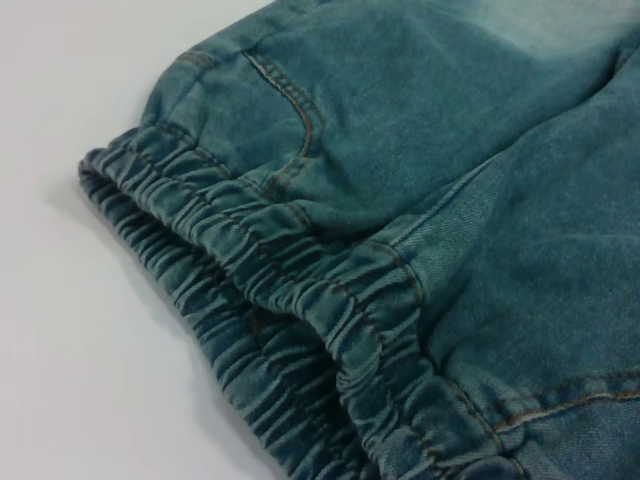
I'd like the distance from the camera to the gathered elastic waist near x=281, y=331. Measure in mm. 240
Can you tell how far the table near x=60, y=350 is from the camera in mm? 232
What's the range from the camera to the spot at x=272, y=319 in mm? 244
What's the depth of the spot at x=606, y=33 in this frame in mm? 388
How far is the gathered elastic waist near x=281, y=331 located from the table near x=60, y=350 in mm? 84
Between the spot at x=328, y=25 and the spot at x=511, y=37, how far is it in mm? 113
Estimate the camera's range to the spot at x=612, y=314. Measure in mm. 259
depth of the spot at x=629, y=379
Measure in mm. 245
